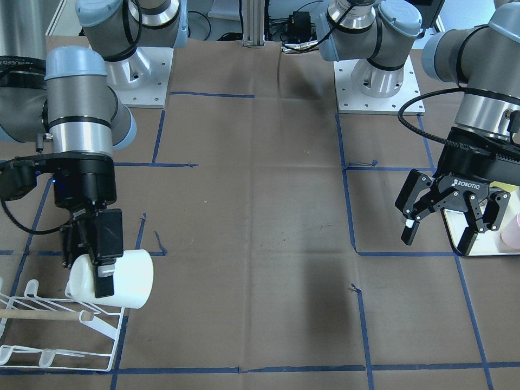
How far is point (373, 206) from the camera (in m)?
0.935
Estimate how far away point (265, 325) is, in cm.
77.7
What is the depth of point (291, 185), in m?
0.947
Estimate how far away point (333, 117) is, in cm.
107.2
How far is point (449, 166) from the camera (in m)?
0.492
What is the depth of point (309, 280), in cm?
82.9
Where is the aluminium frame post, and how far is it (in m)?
(253, 11), 1.090 m
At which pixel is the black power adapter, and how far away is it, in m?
(299, 21), 2.235 m
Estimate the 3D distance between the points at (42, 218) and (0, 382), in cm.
34.3
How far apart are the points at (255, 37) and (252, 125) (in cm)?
31.8
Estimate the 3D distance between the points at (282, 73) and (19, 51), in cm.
71.6
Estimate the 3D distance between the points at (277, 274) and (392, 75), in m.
0.641
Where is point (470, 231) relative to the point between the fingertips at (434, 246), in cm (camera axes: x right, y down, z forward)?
5.0, -2.3, -0.5
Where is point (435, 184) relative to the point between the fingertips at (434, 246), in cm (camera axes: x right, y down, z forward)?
-1.6, -8.9, -4.4
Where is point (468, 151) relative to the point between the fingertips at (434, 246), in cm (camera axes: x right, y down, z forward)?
1.1, -12.9, -7.5
